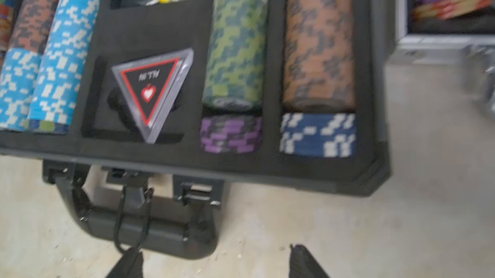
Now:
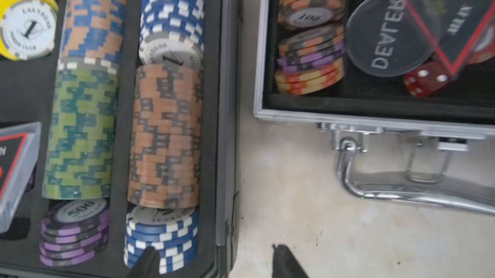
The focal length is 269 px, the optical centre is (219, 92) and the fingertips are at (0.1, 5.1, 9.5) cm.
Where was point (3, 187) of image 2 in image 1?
[156, 102]
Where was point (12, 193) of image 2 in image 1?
[163, 109]
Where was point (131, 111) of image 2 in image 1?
[284, 29]
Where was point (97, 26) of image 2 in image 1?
out of view
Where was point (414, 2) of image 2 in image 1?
out of view
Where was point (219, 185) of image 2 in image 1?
[377, 91]
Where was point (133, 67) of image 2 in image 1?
out of view
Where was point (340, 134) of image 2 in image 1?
[494, 56]
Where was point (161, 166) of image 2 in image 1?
[328, 64]
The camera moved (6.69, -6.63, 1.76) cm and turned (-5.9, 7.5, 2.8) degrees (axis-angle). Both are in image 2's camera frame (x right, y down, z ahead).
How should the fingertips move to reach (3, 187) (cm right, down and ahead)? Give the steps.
In image 1: (156, 102)
Lens distortion: small
Without the rotation = (156, 102) rotated by (5.9, -7.5, -2.8) degrees = (117, 78)
Disparity in x = 117 - 3 = 114 px
Pixels from centre = 117 - 219 = -102 px
Depth = (focal length · move right - pixels from centre · move ahead) / disparity = (269 · 6.69 - (-102) · 1.76) / 114 = (1799.61 - (-179.52)) / 114 = 1979.13 / 114 = 17.4 cm
Right of the camera ≈ -14.0 cm
Down from the camera ≈ 5.7 cm
Offset = (right, down, depth) - fingertips = (-14.0, 5.7, 17.4) - (0.1, 5.1, 9.5) = (-14.1, 0.6, 7.9) cm
Would the fingertips close on that exact spot? no
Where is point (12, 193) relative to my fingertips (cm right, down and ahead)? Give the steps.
In image 1: (163, 109)
Lens distortion: small
Without the rotation = (163, 109) rotated by (5.9, -7.5, -2.8) degrees = (125, 85)
Disparity in x = 125 - 12 = 113 px
Pixels from centre = 125 - 219 = -94 px
Depth = (focal length · move right - pixels from centre · move ahead) / disparity = (269 · 6.69 - (-94) · 1.76) / 113 = (1799.61 - (-165.44)) / 113 = 1965.05 / 113 = 17.4 cm
Right of the camera ≈ -13.5 cm
Down from the camera ≈ 6.1 cm
Offset = (right, down, depth) - fingertips = (-13.5, 6.1, 17.4) - (0.1, 5.1, 9.5) = (-13.6, 1.0, 7.9) cm
Would the fingertips close on that exact spot? no
